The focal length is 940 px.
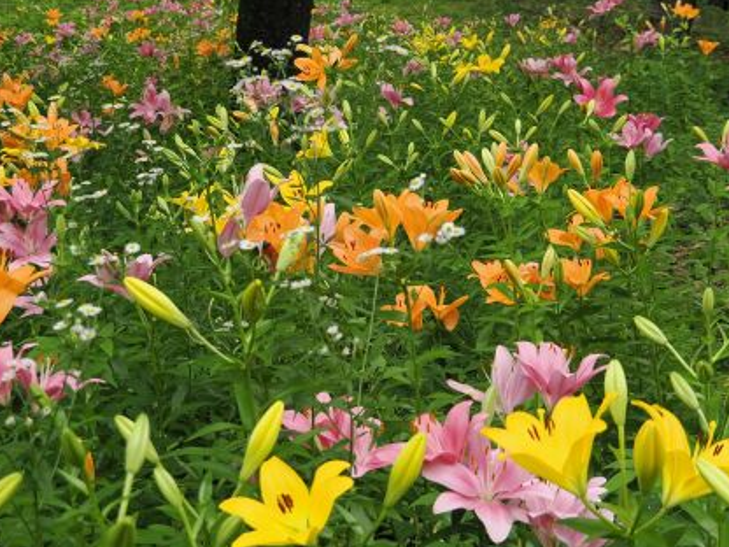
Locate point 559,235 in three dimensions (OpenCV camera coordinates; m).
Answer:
(0.46, -0.09, 2.25)

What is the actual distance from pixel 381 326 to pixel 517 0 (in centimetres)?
1416

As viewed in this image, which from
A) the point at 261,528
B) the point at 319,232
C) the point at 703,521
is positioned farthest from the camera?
the point at 319,232

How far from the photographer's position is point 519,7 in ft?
47.8

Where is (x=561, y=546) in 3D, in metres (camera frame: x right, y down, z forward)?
(0.28, 0.39, 1.36)

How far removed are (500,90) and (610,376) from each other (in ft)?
15.0

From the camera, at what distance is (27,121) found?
9.84 feet

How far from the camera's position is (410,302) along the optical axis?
184 cm

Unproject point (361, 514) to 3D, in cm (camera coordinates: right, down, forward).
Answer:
(0, 33, 130)

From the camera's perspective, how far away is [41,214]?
1.91 metres

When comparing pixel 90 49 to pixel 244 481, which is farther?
pixel 90 49

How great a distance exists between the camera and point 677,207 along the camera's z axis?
4473mm

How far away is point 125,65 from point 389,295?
4.15 m

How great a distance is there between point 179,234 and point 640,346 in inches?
52.2

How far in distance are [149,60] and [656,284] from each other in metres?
4.12

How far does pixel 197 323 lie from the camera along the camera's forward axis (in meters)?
2.37

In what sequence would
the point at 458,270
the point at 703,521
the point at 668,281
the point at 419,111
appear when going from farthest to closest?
the point at 419,111
the point at 668,281
the point at 458,270
the point at 703,521

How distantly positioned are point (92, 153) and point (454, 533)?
11.6 ft

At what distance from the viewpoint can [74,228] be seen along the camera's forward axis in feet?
8.85

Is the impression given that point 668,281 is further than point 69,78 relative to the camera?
No

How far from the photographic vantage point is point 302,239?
1.59 m

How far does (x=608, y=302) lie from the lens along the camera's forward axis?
2365 millimetres

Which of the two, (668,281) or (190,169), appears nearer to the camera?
(190,169)
